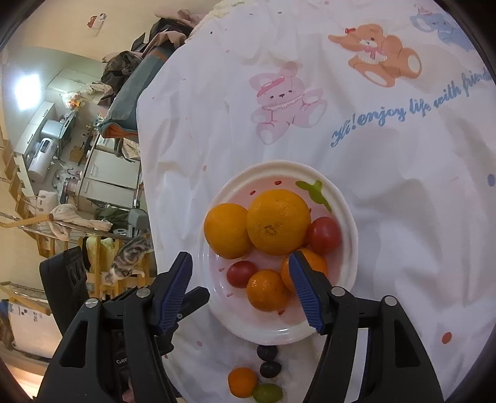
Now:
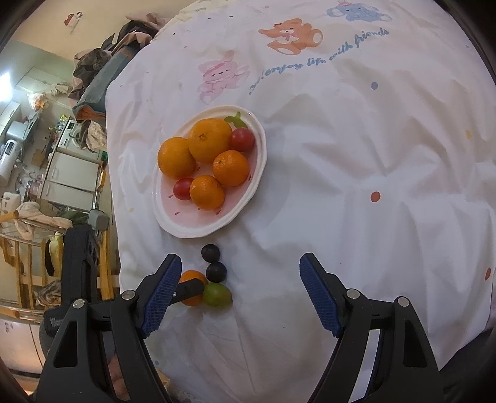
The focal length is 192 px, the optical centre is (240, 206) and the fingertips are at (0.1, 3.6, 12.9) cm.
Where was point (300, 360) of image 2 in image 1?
out of view
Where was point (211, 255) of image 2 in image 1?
[267, 355]
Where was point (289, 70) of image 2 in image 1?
[392, 121]
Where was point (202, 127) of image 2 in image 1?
[270, 211]
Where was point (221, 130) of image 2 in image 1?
[297, 223]
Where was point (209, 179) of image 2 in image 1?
[273, 281]
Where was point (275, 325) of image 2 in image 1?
out of view
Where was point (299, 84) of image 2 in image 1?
[408, 154]
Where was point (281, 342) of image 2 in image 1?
out of view
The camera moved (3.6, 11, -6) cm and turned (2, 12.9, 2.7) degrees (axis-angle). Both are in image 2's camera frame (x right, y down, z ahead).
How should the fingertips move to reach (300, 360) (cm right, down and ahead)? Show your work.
Same point in image 1: out of view, so can't triangulate
Estimated depth ≈ 12.3 cm
Right of the camera ≈ 5.3 cm
Down from the camera ≈ 13.8 cm
Offset = (right, down, depth) − fingertips = (5.3, 13.8, 12.3) − (0.1, 3.6, 12.9) = (5.2, 10.2, -0.6) cm
Is that point where the fingertips would close? no
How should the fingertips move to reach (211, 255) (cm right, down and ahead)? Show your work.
Same point in image 1: (267, 355)
Lens distortion: too large to triangulate
Estimated depth ≈ 21.6 cm
Right of the camera ≈ -3.4 cm
Down from the camera ≈ 5.7 cm
Offset = (right, down, depth) − fingertips = (-3.4, 5.7, 21.6) − (0.1, 3.6, 12.9) = (-3.5, 2.1, 8.7) cm
Is that point where the fingertips would close? no
